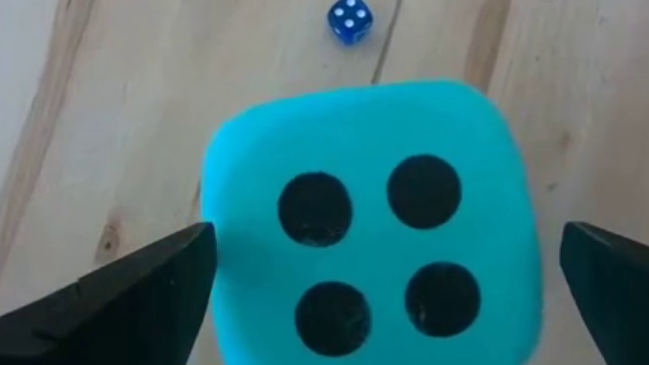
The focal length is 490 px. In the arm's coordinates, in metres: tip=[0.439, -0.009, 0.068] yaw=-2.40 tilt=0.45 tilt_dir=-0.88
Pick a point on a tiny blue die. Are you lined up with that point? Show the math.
Tiny blue die: pixel (350, 15)
Going straight down, the gripper lands at: (389, 238)
Gap right in the picture ≈ -0.008 m
Gap up in the picture ≈ 0.079 m
Picture right, in the arm's axes = (cos(yaw), sin(yaw)) = (cos(-2.40), sin(-2.40)) = (-0.737, -0.675)
Picture up, in the arm's axes = (-sin(yaw), cos(yaw)) = (0.675, -0.737)
Move = gap right × picture right + gap up × picture up = -0.008 × (-0.737, -0.675) + 0.079 × (0.675, -0.737) = (0.059, -0.053) m
New position = tip + move = (0.439, -0.009) + (0.059, -0.053) = (0.498, -0.062) m
Length of the move = √(0.059² + (-0.053)²) = 0.079 m
Lined up (within 0.02 m)? 0.079 ≥ 0.02, so no
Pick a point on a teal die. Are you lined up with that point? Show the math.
Teal die: pixel (367, 208)
Going straight down, the gripper lands at: (389, 238)
Gap right in the picture ≈ -0.006 m
Gap up in the picture ≈ 0.007 m
Picture right, in the arm's axes = (cos(yaw), sin(yaw)) = (cos(-2.40), sin(-2.40)) = (-0.737, -0.675)
Picture up, in the arm's axes = (-sin(yaw), cos(yaw)) = (0.675, -0.737)
Move = gap right × picture right + gap up × picture up = -0.006 × (-0.737, -0.675) + 0.007 × (0.675, -0.737) = (0.009, -0.001) m
New position = tip + move = (0.439, -0.009) + (0.009, -0.001) = (0.448, -0.010) m
Length of the move = √(0.009² + (-0.001)²) = 0.009 m
Lined up (within 0.02 m)? 0.009 < 0.02, so yes
